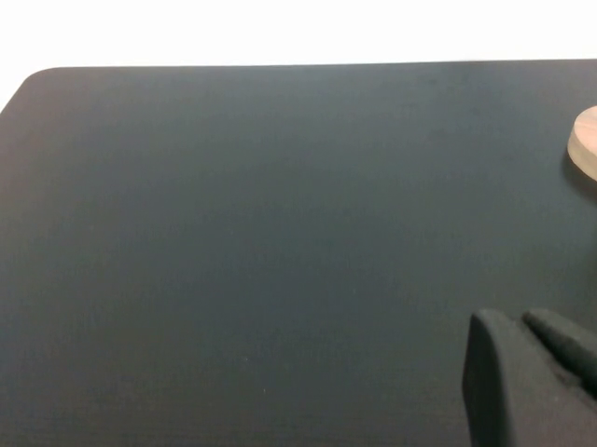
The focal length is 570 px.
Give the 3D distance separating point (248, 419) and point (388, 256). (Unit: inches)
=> 4.8 inches
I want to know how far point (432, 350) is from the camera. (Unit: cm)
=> 26.8 centimetres
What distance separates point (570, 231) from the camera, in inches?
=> 12.7 inches
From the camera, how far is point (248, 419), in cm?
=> 25.0 centimetres
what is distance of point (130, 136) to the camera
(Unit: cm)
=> 46.6 centimetres
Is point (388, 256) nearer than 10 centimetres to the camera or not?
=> No
